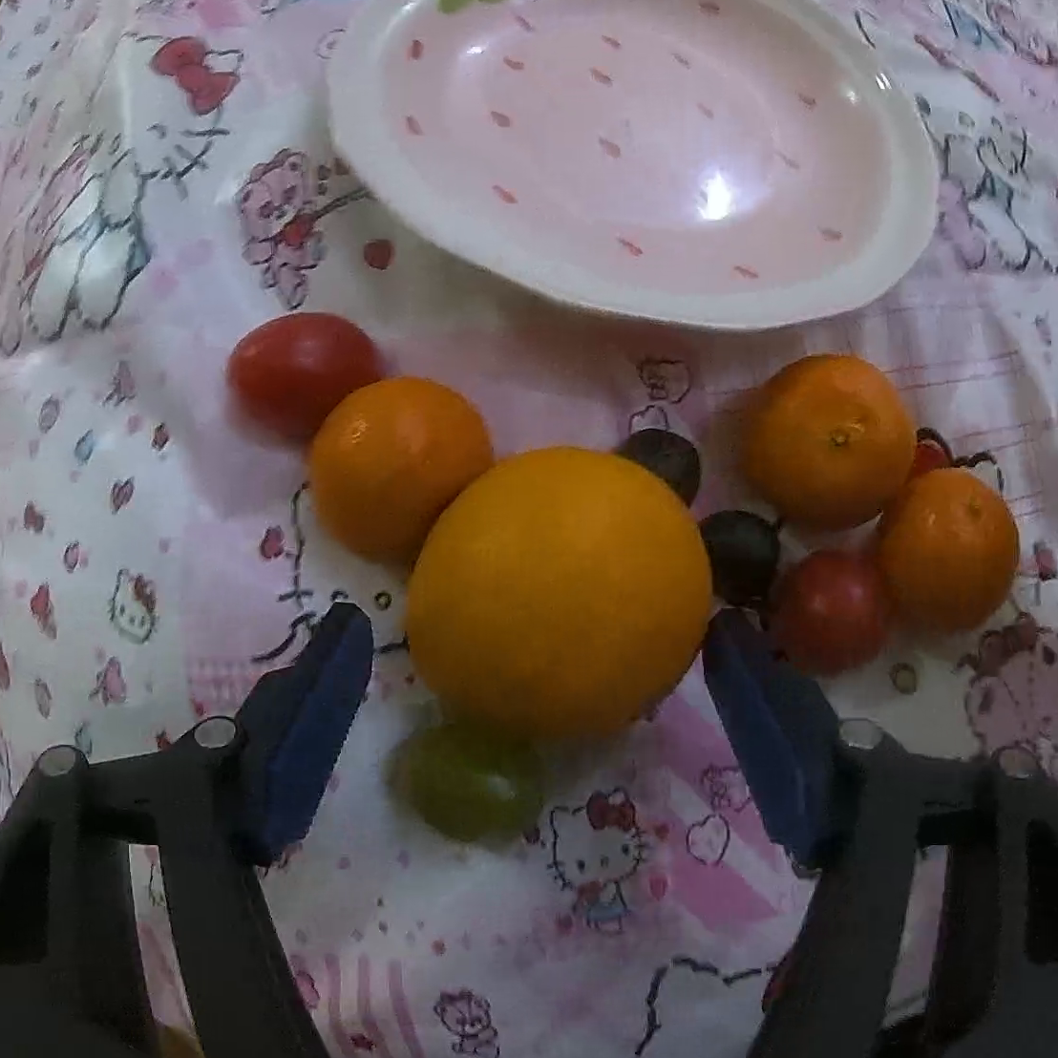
Prompt: If a depth cutoff kept only the closer of the dark round fruit near (662, 453) and the larger orange near (560, 591), would the dark round fruit near (662, 453) be kept?
[1] no
[2] yes
Response: 1

Prompt: Pulled directly away from the camera, would the dark round fruit near (662, 453) lead the way ahead of the larger orange near (560, 591)?
[1] yes
[2] no
Response: 1

Prompt: Making a two-panel strip of the larger orange near (560, 591) and the smaller orange near (401, 444) arranged as they are in the photo, which panel goes on the right, the smaller orange near (401, 444) or the larger orange near (560, 591)?
[1] the larger orange
[2] the smaller orange
Response: 1

